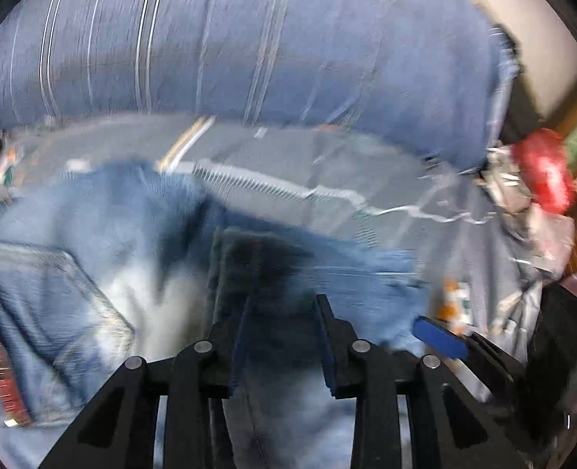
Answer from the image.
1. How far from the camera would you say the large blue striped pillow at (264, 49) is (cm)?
23.0 centimeters.
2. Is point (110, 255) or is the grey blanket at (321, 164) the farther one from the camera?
The grey blanket at (321, 164).
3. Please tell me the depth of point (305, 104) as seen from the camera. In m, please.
0.306 meters.
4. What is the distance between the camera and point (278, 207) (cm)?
21.2 centimeters.
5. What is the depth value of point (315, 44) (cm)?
23.7 centimeters.
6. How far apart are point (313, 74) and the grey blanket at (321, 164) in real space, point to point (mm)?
138 millimeters.
